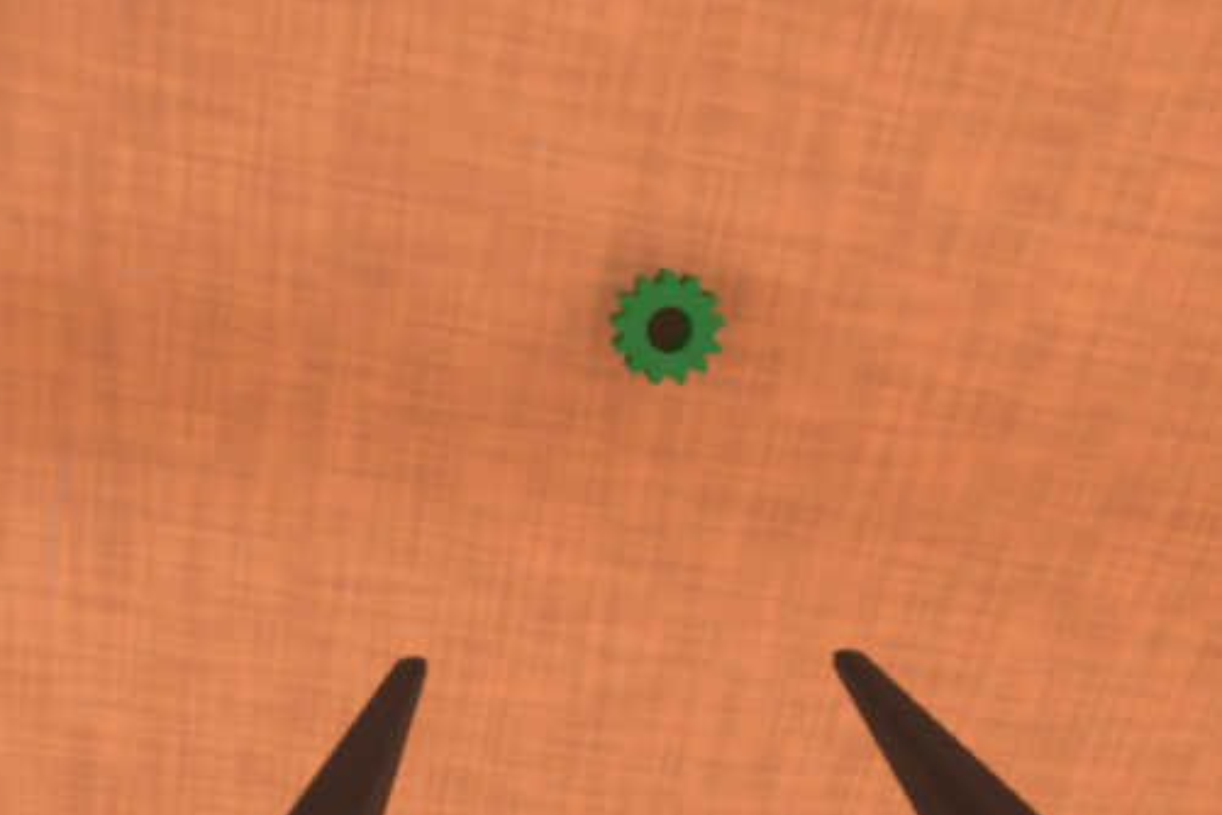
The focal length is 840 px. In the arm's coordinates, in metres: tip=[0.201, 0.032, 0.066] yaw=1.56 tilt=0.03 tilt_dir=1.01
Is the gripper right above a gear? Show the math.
Gear: at (689, 337)
Spot straight below the gripper: (593, 476)
Offset right in the picture ≈ 0.027 m
Offset up in the picture ≈ 0.044 m
Picture right, in the arm's axes = (cos(yaw), sin(yaw)) = (cos(1.56), sin(1.56)) = (0.011, 1.000)
Picture up, in the arm's axes = (-sin(yaw), cos(yaw)) = (-1.000, 0.011)
Move = offset right · picture right + offset up · picture up = 0.027 · (0.011, 1.000) + 0.044 · (-1.000, 0.011) = (-0.044, 0.027) m
Goal = tip + move = (0.201, 0.032) + (-0.044, 0.027) = (0.157, 0.059) m
Distance to move = √((-0.044)² + 0.027²) = 0.052 m
Lined up (within 0.02 m)? 0.052 ≥ 0.02, so no
